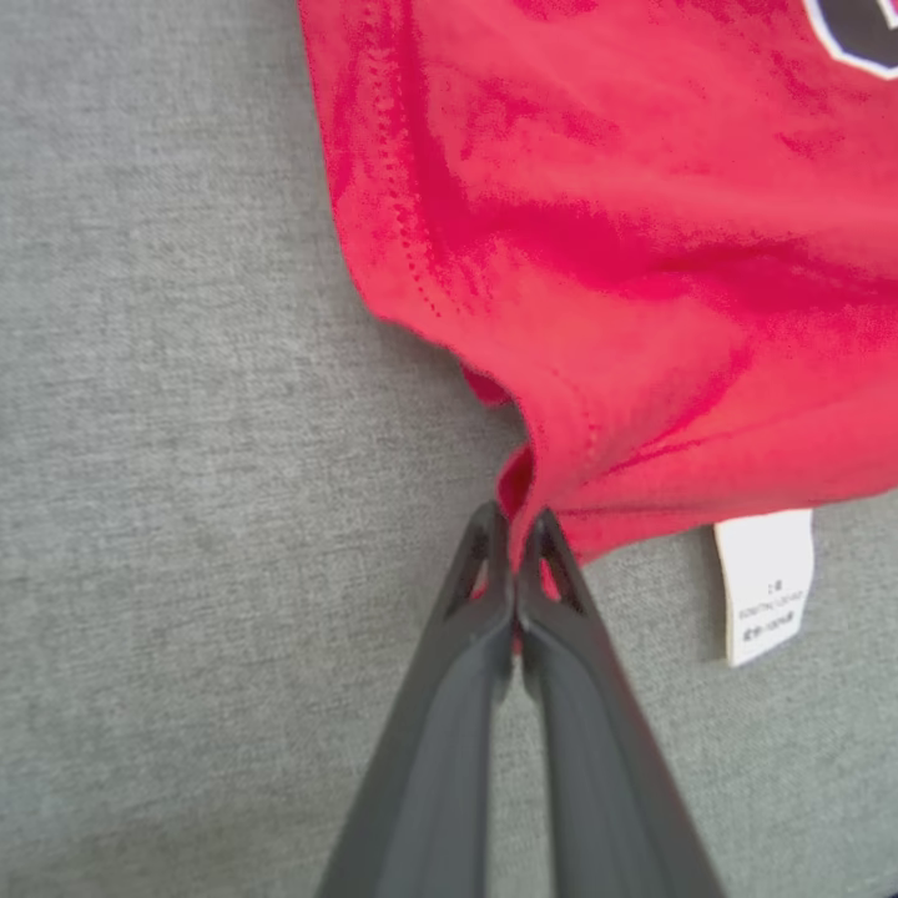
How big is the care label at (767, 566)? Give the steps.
Real size ≈ 2.9 cm
Edges: (762, 515), (775, 647)
Size in pixels = √((775 - 762)² + (647 - 515)²) = 133 px
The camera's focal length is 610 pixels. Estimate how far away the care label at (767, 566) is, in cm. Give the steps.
Depth = focal length × real size / size in pixels = 610 × 2.9 / 133 = 13.3 cm
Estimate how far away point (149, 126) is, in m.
0.124
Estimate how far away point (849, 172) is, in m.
0.152
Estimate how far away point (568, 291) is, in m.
0.130
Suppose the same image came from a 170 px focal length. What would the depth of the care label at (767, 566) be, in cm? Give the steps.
Depth = focal length × real size / size in pixels = 170 × 2.9 / 133 = 3.7 cm
